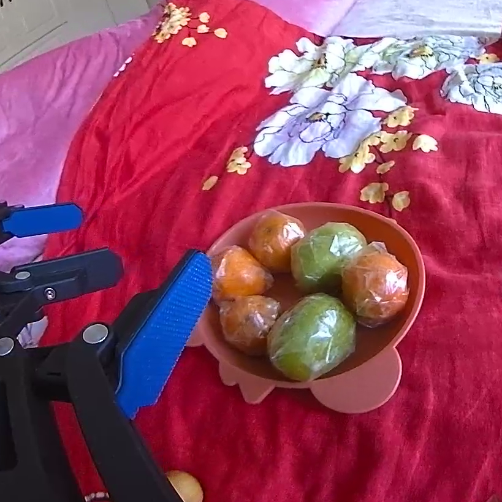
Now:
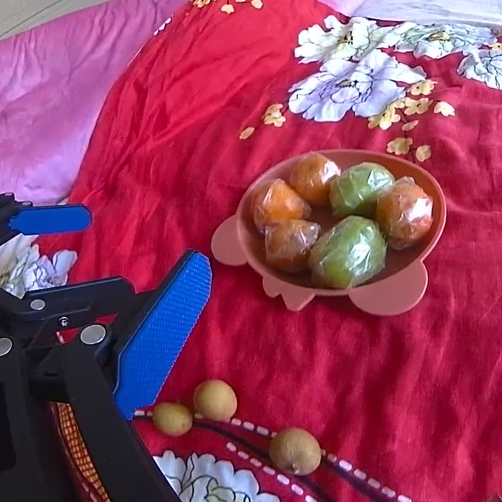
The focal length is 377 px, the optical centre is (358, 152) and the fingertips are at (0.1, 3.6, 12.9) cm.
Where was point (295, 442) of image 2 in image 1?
out of view
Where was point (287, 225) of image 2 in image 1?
[243, 303]
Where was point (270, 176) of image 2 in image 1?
[230, 238]
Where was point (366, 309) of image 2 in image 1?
[330, 406]
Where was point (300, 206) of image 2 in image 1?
[259, 277]
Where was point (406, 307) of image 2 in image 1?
[375, 404]
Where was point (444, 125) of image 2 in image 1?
[424, 165]
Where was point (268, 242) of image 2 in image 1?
[224, 322]
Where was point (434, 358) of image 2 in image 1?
[409, 462]
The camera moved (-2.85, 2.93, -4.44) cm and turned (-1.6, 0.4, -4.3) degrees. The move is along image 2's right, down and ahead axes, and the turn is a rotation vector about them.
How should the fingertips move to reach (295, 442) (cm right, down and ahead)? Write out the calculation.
Same point in image 1: out of view, so can't triangulate
Estimated depth ~ 14.0 cm
Right of the camera ~ -3.0 cm
Down from the camera ~ 14.0 cm
Offset = (right, down, depth) - fingertips = (-3.0, 14.0, 14.0) - (0.1, 3.6, 12.9) = (-3.1, 10.4, 1.1) cm
Is that point where the fingertips would close? no
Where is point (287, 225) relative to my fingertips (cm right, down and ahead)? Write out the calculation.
Same point in image 1: (243, 303)
Lens distortion: too large to triangulate
Estimated depth ~ 25.0 cm
Right of the camera ~ -4.8 cm
Down from the camera ~ 5.0 cm
Offset = (right, down, depth) - fingertips = (-4.8, 5.0, 25.0) - (0.1, 3.6, 12.9) = (-4.9, 1.4, 12.1) cm
Is that point where the fingertips would close? no
